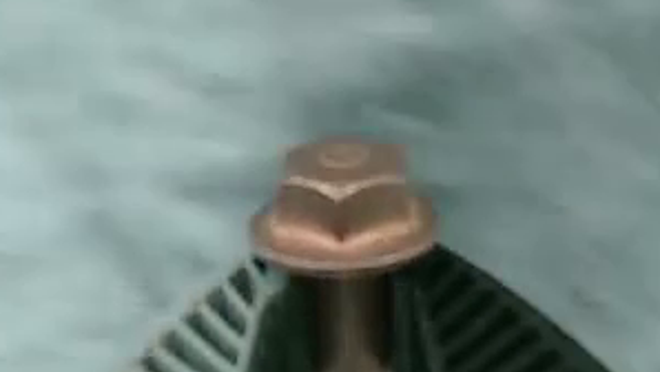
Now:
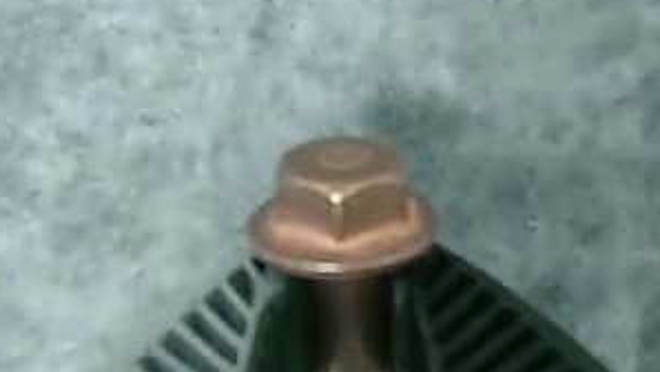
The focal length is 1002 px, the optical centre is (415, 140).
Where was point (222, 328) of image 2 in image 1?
on the gripper
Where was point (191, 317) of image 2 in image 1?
on the gripper
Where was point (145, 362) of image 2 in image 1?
on the gripper
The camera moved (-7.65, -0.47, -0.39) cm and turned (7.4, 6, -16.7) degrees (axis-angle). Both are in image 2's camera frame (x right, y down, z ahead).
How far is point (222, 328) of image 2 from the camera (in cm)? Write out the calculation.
In image 1: it moves with the camera, so can't triangulate
Depth by eye ~ 10.6 cm
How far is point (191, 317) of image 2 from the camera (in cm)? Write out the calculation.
In image 1: it moves with the camera, so can't triangulate
Depth by eye ~ 10.7 cm
